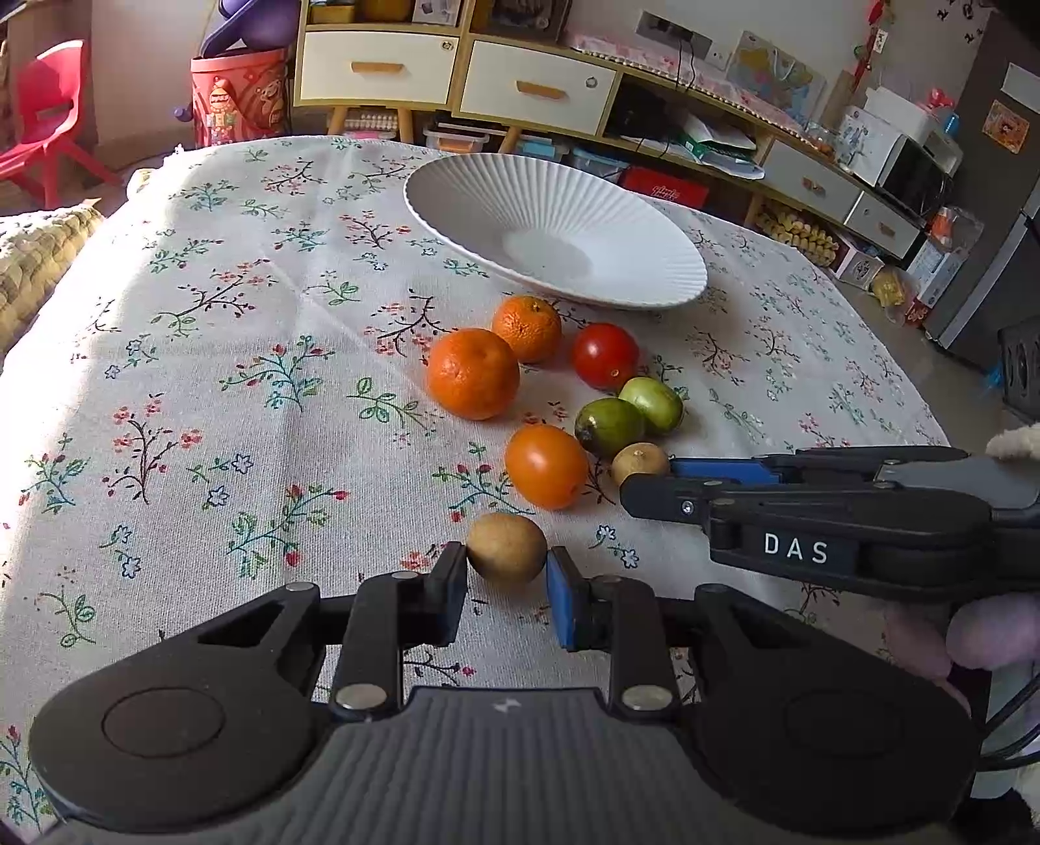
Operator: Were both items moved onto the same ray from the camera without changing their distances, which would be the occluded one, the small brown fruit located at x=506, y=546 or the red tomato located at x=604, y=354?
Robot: the red tomato
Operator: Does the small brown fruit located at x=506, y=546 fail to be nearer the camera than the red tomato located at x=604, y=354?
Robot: no
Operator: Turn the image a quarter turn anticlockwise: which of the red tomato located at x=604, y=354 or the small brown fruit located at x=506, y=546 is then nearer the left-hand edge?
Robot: the red tomato
